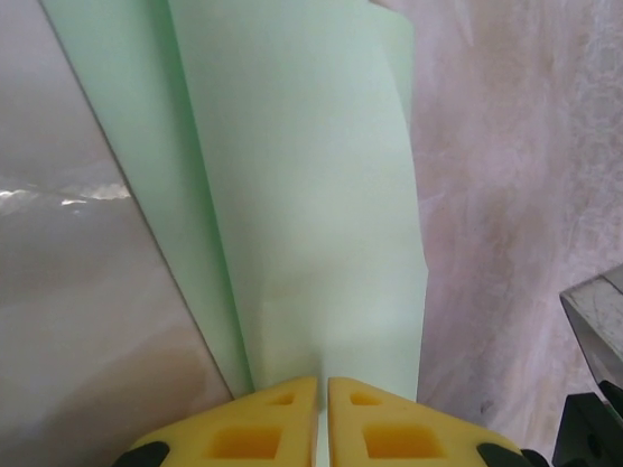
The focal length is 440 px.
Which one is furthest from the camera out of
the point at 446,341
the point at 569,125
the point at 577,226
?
the point at 577,226

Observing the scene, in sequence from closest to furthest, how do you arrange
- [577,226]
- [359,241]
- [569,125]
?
[359,241] < [569,125] < [577,226]

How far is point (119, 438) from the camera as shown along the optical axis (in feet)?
0.229

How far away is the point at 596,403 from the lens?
12.1 cm

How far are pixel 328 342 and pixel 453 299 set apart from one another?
0.067 metres

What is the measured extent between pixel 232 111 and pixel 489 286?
0.134 meters

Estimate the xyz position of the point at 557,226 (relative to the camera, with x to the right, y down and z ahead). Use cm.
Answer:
(13.2, -0.4, 23.3)

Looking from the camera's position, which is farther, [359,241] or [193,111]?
[359,241]

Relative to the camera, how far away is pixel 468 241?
154 millimetres

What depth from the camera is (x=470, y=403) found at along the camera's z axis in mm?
172

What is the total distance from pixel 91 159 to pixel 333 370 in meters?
0.068

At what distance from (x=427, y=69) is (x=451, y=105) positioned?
0.017 metres

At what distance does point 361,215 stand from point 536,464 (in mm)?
84

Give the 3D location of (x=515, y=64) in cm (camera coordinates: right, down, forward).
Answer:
(7.9, -6.5, 16.8)

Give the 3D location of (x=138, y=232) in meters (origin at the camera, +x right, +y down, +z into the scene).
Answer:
(-0.027, 0.000, 0.068)

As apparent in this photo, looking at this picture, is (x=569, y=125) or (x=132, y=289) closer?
(x=132, y=289)

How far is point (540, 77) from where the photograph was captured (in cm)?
19.0

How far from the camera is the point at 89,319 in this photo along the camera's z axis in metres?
0.064

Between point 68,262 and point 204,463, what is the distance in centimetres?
3.3

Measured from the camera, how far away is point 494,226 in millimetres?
170

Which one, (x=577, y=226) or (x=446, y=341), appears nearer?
(x=446, y=341)

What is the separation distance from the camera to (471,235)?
6.11 inches

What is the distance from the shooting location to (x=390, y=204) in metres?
0.114
